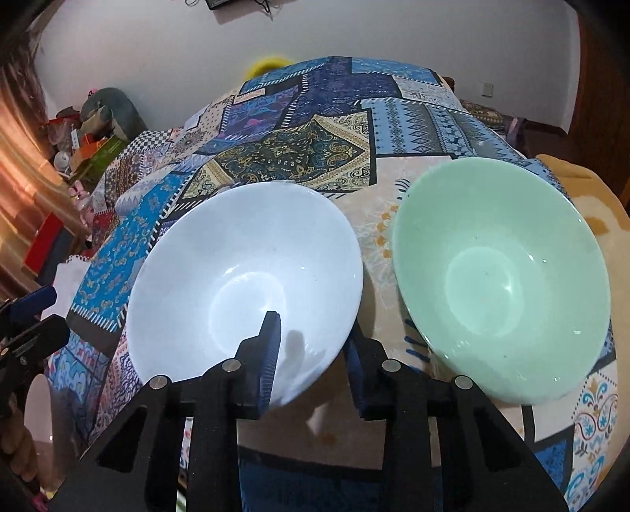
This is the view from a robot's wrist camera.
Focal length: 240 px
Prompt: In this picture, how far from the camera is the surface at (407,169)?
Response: That's 8.8 inches.

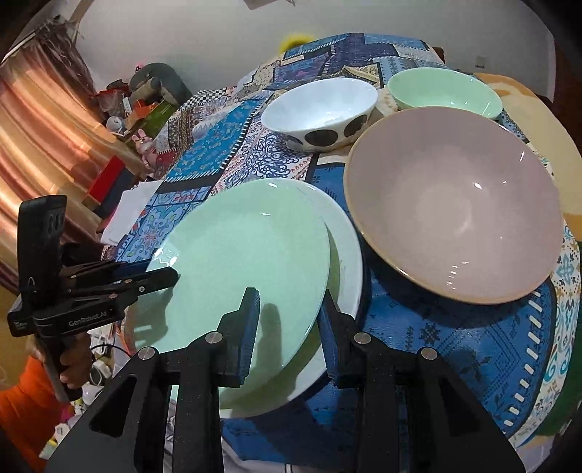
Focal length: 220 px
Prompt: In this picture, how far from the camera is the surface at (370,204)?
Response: That's 5.0 inches.

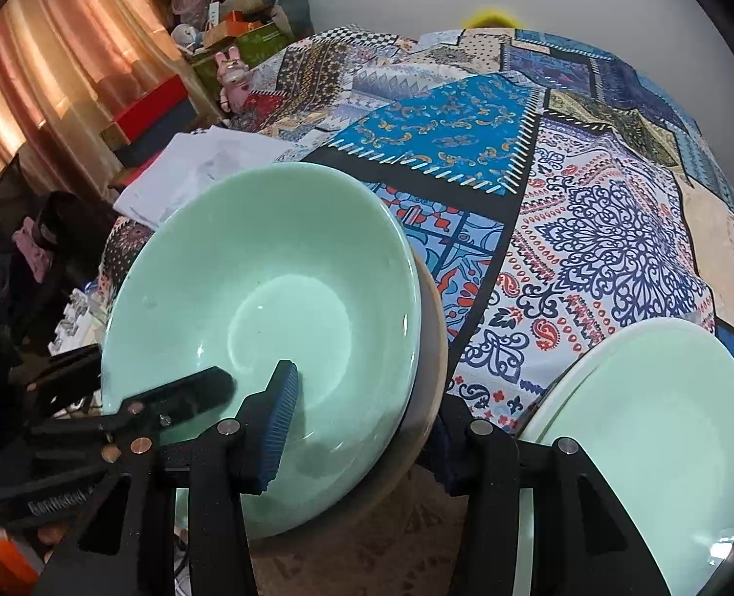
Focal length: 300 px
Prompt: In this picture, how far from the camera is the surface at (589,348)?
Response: That's 4.3 inches.

